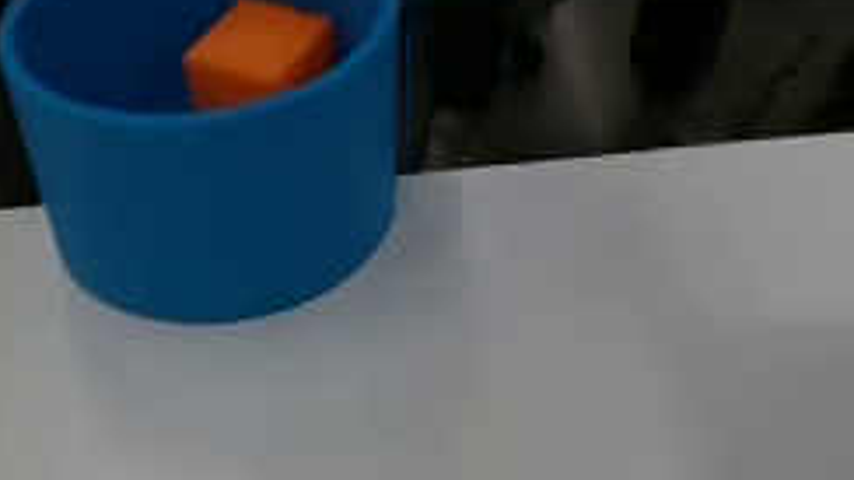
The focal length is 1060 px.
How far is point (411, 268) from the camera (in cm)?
46.3
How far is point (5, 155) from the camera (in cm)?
113.3
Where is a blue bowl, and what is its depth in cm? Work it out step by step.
Location: (215, 187)
Opposite edges: (19, 122), (397, 122)
Size in pixels = 397 − 19 = 378 px
True size ≈ 15.3 cm
Distance from the camera = focal length × true size / size in pixels = 1060 × 15.3 / 378 = 42.9 cm
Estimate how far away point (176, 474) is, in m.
0.399
